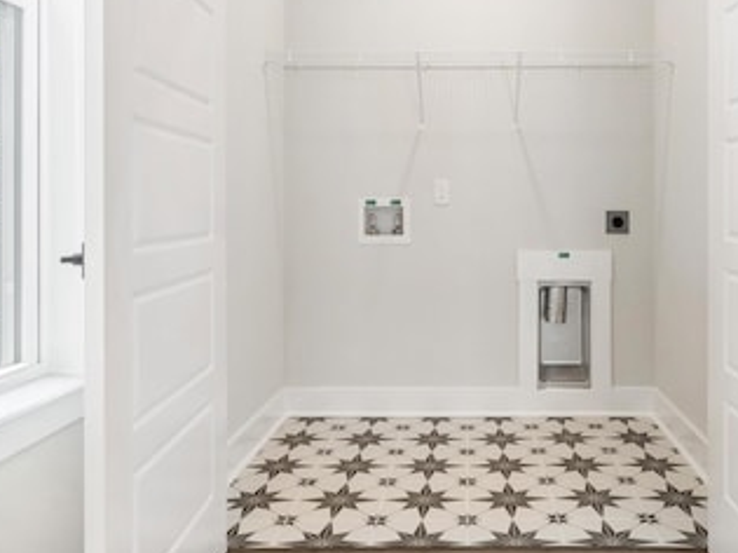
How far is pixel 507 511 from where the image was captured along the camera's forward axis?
2.63 metres

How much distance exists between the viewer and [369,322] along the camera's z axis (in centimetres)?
387

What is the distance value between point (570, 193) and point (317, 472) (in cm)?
179

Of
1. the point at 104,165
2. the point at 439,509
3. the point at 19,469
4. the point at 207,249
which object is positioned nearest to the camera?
the point at 104,165

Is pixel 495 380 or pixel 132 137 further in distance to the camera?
pixel 495 380

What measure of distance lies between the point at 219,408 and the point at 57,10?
116 centimetres

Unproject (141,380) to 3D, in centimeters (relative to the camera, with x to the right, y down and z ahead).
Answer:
(-47, 21, 167)

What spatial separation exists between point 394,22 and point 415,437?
2021 mm

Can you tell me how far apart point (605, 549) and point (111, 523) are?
1500 mm

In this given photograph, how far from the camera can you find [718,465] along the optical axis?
2161mm

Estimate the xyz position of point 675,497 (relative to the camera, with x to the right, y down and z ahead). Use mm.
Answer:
(1114, 795, 2676)

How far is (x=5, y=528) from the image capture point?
1.71 metres

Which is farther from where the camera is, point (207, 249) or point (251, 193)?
point (251, 193)

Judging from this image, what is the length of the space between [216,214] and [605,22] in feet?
7.85

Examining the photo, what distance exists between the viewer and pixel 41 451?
5.98ft

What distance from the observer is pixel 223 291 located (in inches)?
88.2

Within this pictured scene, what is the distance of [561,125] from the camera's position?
3620 millimetres

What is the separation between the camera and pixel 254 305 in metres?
3.40

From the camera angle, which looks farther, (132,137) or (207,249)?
(207,249)

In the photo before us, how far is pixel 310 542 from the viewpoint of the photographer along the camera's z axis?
2.48 metres

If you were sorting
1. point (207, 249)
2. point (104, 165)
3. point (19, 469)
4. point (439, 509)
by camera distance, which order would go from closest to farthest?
point (104, 165) → point (19, 469) → point (207, 249) → point (439, 509)

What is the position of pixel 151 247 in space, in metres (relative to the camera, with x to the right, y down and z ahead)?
(-0.47, -0.07, 1.69)

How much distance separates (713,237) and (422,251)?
6.04 feet
